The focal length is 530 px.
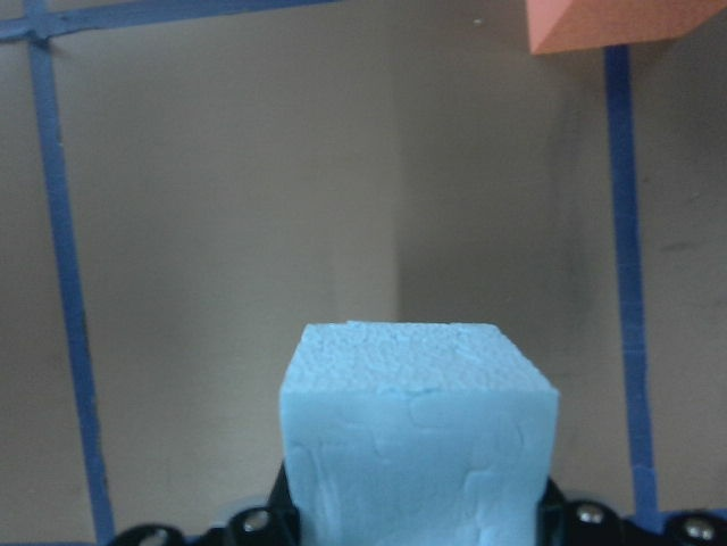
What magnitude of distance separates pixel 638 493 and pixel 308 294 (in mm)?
166

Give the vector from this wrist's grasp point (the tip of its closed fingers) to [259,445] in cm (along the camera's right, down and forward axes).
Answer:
(-5.9, 2.0, 7.7)

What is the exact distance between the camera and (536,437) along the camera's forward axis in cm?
11.2

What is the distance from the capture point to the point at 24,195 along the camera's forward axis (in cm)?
23.5

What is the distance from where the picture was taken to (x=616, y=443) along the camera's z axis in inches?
8.86

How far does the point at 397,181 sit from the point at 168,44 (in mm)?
114

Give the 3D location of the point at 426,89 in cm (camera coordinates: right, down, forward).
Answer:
(2.5, -7.6, 21.9)

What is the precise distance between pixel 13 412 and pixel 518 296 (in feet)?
0.773

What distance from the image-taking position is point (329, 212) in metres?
0.226

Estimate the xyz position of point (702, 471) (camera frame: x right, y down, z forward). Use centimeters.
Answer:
(14.3, 8.4, 22.3)

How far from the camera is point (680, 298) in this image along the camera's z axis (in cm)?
21.8

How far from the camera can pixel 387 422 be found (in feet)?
0.361

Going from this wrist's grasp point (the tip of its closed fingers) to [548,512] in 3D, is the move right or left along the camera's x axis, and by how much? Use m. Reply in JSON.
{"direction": "right", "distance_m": 0.026}

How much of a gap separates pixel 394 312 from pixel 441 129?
0.079m

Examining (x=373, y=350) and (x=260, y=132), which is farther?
(x=260, y=132)

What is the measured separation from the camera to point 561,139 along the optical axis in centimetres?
21.7

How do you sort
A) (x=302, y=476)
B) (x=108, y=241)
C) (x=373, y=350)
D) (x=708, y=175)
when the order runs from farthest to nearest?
(x=108, y=241) > (x=708, y=175) > (x=373, y=350) > (x=302, y=476)

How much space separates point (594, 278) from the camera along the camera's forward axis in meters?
0.220

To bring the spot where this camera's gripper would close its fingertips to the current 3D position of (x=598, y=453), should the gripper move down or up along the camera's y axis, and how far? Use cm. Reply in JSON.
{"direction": "down", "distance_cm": 2.0}

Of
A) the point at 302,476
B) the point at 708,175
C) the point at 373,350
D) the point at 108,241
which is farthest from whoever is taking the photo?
the point at 108,241

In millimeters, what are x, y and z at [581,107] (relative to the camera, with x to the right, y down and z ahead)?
(88, -67, 215)

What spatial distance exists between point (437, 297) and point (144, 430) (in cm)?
14.6

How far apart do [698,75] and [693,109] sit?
14 millimetres

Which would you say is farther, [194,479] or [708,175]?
[194,479]

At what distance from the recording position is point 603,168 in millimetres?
217

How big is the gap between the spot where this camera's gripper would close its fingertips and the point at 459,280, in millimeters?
89

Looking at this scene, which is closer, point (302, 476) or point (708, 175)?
point (302, 476)
